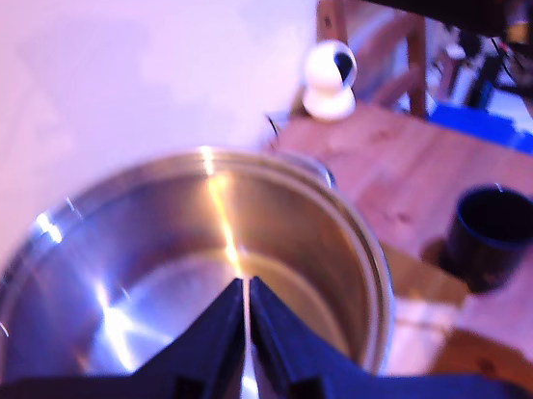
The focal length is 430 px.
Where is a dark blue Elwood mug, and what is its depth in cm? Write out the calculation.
Pixel: (487, 225)
Edges: (473, 291), (505, 188)
Size in the image = sqrt((505 - 473)**2 + (291 - 188)**2) = 108 px
True size ~ 12.2 cm
Distance from the camera = focal length * true size / size in the image = 430 * 12.2 / 108 = 48.6 cm
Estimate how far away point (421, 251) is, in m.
0.547
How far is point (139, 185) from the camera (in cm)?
32.1
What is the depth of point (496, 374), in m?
0.443
